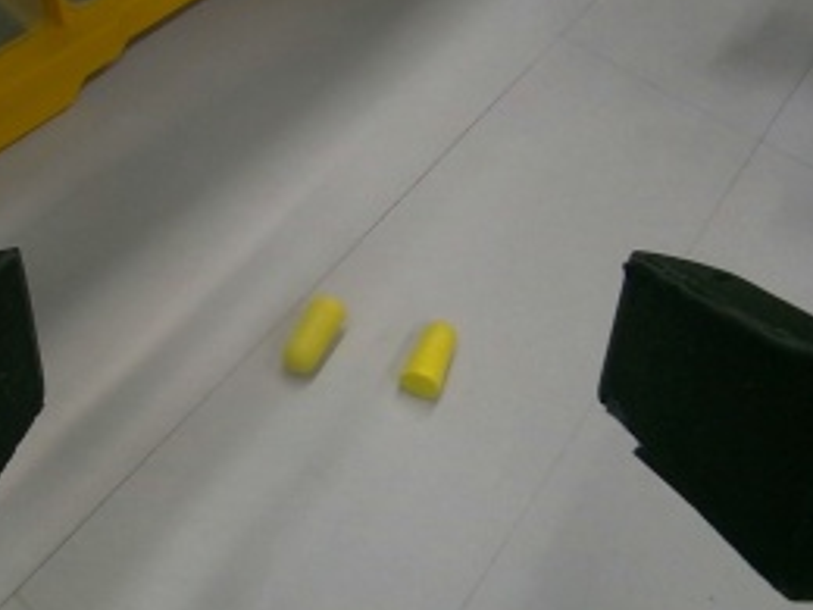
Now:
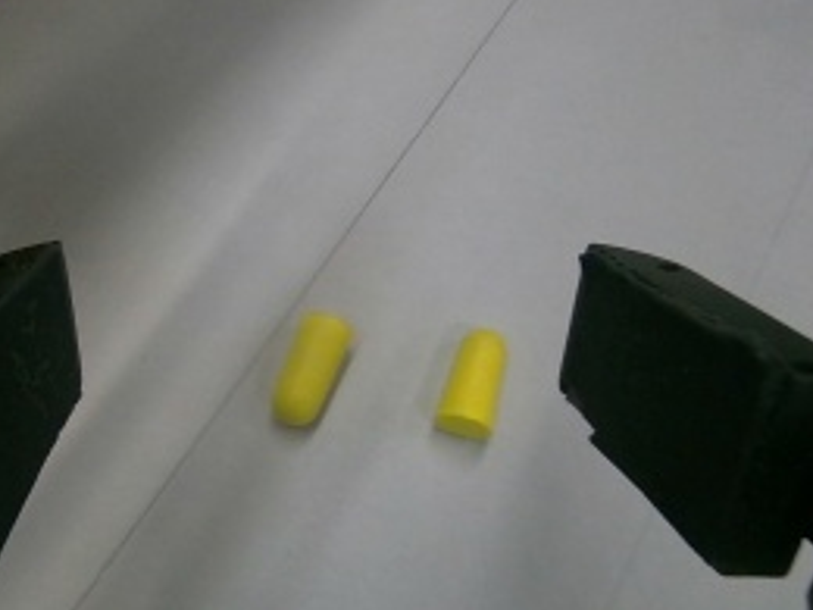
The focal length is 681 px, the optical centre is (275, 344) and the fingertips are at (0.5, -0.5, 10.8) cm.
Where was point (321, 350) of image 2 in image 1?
[323, 320]
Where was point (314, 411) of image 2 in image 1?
[313, 364]
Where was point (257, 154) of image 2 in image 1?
[289, 192]
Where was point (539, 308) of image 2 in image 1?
[485, 312]
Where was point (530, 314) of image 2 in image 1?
[477, 315]
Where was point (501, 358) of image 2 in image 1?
[452, 341]
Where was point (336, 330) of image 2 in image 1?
[334, 308]
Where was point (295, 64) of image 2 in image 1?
[324, 133]
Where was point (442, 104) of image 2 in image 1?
[429, 172]
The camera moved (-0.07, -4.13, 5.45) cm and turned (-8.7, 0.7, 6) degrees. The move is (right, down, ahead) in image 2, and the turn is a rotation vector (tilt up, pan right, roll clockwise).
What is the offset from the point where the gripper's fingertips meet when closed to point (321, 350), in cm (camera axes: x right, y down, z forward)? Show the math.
Match in image 1: (323, 320)
Lens distortion: small
With the camera's turn undone = (323, 320) rotated by (8.7, -0.7, -6) degrees = (307, 211)
Shift in y = 211 − 350 = -139 px
Pixels from centre = 211 − 344 = -133 px
Depth = (focal length × move down − pixels from centre × move ahead) / shift = (681 × (-4.13) − (-133) × 5.45) / (-139) = (-2812.53 − (-724.85)) / (-139) = -2087.68 / (-139) = 15.0 cm
Right of the camera = (x − centre x) × depth / focal length = (321 − 275) × 15.0 / 681 = 1.0 cm
Down from the camera = (y − centre y) × depth / focal length = (350 − 344) × 15.0 / 681 = 0.1 cm
Offset = (right, down, depth) − fingertips = (1.0, 0.1, 15.0) − (0.5, -0.5, 10.8) = (0.5, 0.6, 4.2) cm
Between the fingers? no
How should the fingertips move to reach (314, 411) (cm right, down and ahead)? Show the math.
Match in image 1: (313, 364)
Lens distortion: small
With the camera's turn undone = (313, 364) rotated by (8.7, -0.7, -6) degrees = (301, 257)
Shift in y = 257 − 411 = -154 px
Pixels from centre = 257 − 344 = -87 px
Depth = (focal length × move down − pixels from centre × move ahead) / shift = (681 × (-4.13) − (-87) × 5.45) / (-154) = (-2812.53 − (-474.15)) / (-154) = -2338.38 / (-154) = 15.2 cm
Right of the camera = (x − centre x) × depth / focal length = (314 − 275) × 15.2 / 681 = 0.9 cm
Down from the camera = (y − centre y) × depth / focal length = (411 − 344) × 15.2 / 681 = 1.5 cm
Offset = (right, down, depth) − fingertips = (0.9, 1.5, 15.2) − (0.5, -0.5, 10.8) = (0.4, 2.0, 4.4) cm
Between the fingers? no
